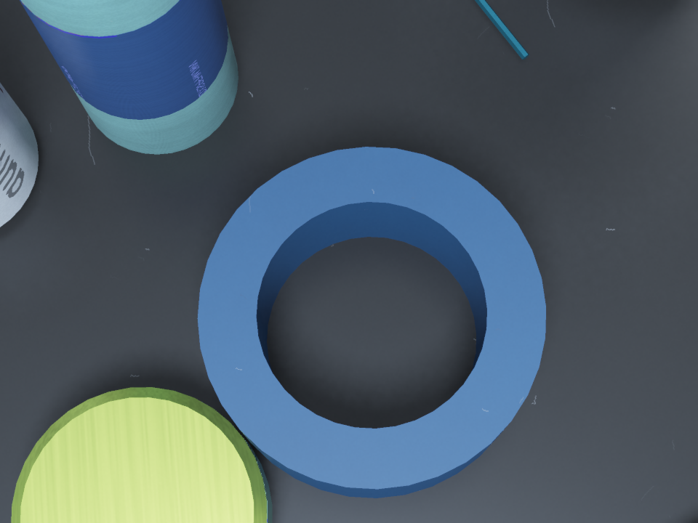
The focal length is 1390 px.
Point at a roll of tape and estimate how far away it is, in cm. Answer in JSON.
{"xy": [410, 216], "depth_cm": 47.4}
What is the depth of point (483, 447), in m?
0.447
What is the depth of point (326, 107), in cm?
52.5
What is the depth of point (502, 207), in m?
0.465
